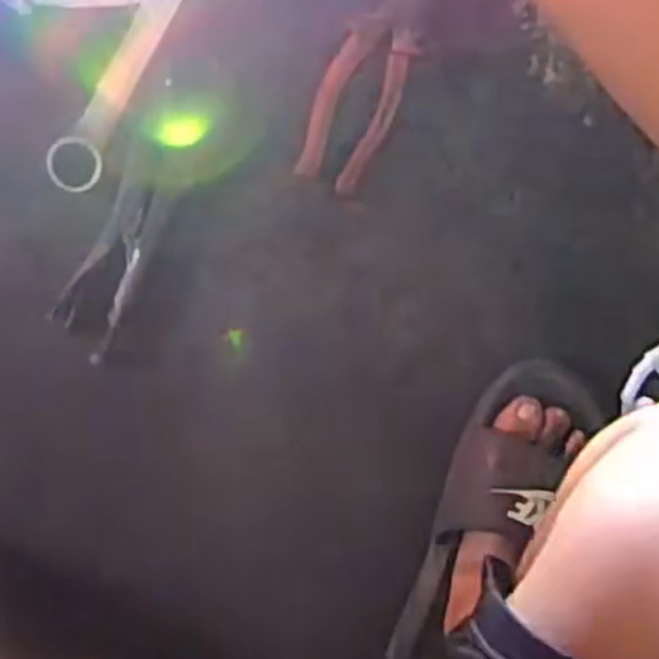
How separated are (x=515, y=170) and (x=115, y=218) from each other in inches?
12.03

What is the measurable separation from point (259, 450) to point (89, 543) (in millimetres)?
142

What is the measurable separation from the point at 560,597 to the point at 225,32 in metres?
0.481

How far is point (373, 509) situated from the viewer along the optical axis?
0.756 metres

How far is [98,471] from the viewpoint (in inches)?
27.38

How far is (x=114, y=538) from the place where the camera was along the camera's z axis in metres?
0.696

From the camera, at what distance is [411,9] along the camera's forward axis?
70.2 cm

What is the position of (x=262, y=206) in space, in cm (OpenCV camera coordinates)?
(-5.0, -9.1, 71.7)

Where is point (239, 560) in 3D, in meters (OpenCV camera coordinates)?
(-0.068, 0.175, 0.727)

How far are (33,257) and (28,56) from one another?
5.56 inches

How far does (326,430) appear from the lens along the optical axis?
748mm

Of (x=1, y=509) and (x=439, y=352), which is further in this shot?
(x=439, y=352)

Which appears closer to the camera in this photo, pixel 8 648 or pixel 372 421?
pixel 8 648

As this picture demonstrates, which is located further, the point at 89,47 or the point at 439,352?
the point at 439,352

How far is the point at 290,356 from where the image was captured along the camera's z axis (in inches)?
29.08

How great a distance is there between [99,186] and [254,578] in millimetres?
314

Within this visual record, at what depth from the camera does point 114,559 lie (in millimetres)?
694

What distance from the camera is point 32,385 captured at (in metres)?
0.692

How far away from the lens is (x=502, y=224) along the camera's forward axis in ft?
2.483

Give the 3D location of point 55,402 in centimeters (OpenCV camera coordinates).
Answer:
(-19.9, 5.3, 69.3)

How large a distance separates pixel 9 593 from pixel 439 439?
1.126ft
